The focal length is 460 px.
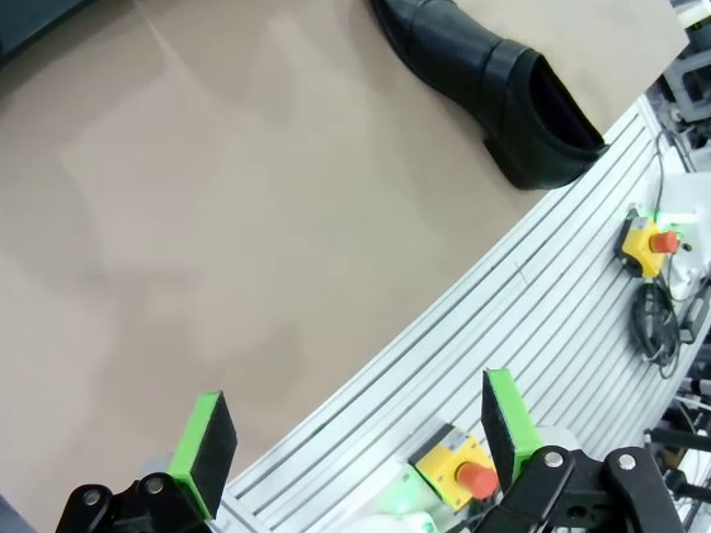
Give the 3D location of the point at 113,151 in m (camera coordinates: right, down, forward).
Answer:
(-0.180, -0.085, 0.304)

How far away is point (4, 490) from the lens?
256 millimetres

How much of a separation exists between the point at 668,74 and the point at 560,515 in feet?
8.652

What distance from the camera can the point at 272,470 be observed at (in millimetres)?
483

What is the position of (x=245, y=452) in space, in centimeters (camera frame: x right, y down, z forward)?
(-8.6, 14.6, 33.6)

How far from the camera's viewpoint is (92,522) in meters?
0.079

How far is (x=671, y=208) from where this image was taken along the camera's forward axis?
71.5cm

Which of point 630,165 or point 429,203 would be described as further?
point 630,165

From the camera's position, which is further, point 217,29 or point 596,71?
point 596,71

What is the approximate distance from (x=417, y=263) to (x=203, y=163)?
0.196 meters

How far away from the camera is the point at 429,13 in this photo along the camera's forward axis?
36.3cm

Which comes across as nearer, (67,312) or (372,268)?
(67,312)

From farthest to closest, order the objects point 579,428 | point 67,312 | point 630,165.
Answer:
point 630,165
point 579,428
point 67,312

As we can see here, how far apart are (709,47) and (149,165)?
2.733 meters

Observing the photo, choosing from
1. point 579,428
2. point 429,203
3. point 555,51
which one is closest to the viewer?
point 429,203

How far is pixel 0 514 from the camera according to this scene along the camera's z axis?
89.3 centimetres

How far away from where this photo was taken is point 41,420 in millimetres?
275

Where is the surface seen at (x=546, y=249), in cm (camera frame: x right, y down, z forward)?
(28.2, -2.5, 64.2)

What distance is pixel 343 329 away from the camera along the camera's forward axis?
0.370m

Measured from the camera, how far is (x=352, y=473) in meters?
0.518

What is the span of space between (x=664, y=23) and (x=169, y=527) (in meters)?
0.946

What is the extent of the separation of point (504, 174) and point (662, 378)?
2.143ft

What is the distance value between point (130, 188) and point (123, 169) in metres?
0.016
